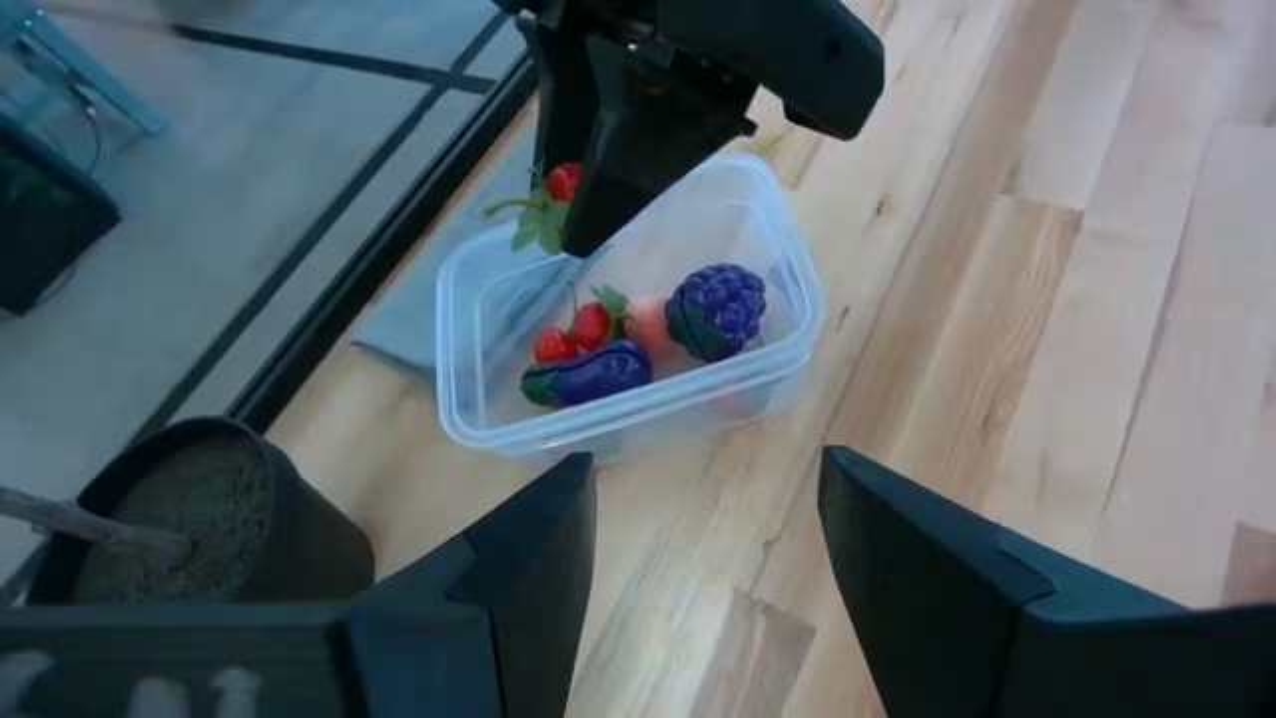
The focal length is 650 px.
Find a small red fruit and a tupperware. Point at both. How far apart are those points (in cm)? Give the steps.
Small red fruit: pixel (555, 348), depth: about 36.5 cm
Tupperware: pixel (746, 381), depth: about 26.4 cm
Offset across the image: about 9.3 cm
Depth offset = 36.5 - 26.4 = 10.1 cm
Straight-line distance = sqrt(offset across the image^2 + depth offset^2) = sqrt(9.3^2 + 10.1^2) = 13.7 cm
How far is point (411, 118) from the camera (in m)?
2.240
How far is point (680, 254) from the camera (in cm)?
40.6
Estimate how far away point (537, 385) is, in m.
0.355
